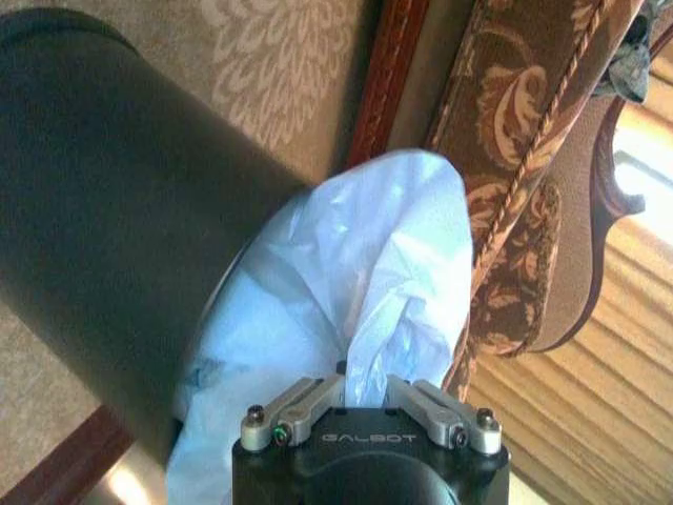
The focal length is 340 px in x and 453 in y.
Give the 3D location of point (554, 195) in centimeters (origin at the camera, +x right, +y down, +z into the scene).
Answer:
(76.3, -16.6, 122.0)

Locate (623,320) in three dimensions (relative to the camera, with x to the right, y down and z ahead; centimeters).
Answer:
(171.5, 29.1, 207.4)

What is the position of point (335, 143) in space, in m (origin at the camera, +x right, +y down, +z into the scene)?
(-0.015, -0.228, 0.920)

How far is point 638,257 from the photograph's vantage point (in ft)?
6.307

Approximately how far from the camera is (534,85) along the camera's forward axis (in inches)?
21.92

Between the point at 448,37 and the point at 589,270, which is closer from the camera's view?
the point at 448,37

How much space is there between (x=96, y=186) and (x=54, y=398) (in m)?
0.383

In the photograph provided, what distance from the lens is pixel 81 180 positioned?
237 mm

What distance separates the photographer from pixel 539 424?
2.647 meters

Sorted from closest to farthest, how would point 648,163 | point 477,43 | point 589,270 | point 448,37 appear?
point 477,43, point 448,37, point 589,270, point 648,163

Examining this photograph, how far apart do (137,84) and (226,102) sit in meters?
0.262

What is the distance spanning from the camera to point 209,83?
1.601ft

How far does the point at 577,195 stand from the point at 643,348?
1256 mm

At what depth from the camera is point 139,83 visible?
282 mm

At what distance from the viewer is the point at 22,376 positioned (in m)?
0.419

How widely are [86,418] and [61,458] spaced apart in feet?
0.162

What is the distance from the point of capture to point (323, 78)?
2.385ft

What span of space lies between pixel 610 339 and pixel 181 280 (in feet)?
8.761

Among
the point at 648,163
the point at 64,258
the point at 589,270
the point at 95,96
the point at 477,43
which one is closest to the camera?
the point at 64,258

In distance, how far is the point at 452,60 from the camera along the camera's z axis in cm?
64.1

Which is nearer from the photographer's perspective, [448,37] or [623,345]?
[448,37]

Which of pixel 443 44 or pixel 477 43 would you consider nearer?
pixel 477 43

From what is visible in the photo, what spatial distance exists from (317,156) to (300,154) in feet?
0.276
